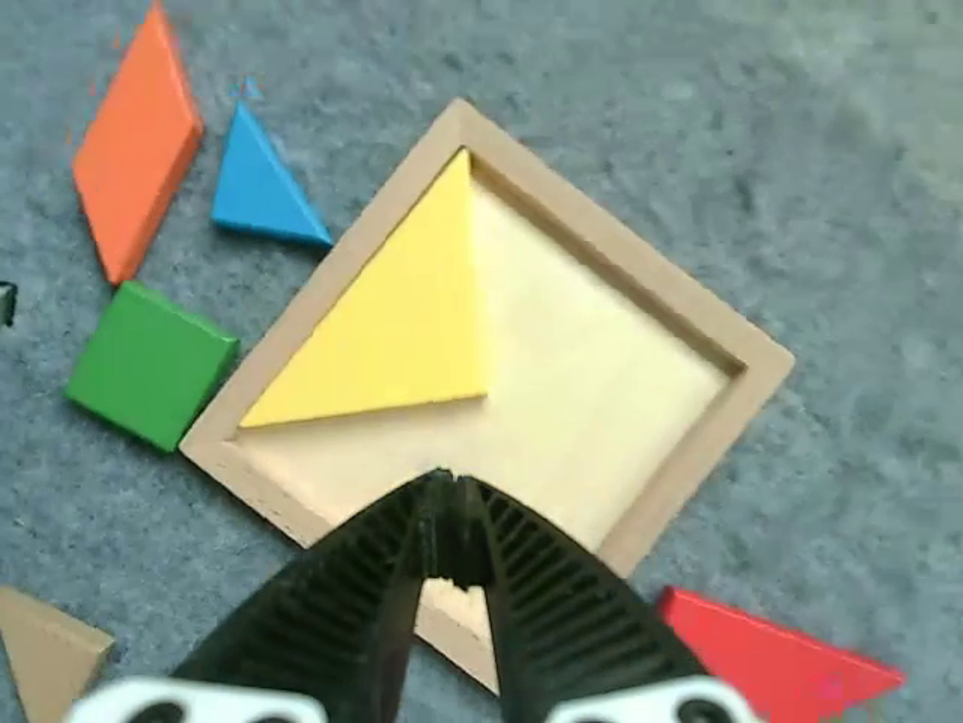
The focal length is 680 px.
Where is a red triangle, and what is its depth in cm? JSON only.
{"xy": [768, 665], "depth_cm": 18.2}
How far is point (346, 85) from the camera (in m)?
0.19
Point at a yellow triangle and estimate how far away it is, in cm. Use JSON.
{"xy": [399, 324], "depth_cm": 18.3}
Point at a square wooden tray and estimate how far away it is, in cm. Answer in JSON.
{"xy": [617, 249], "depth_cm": 18.4}
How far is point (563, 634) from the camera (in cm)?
8.7
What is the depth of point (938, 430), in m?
0.19
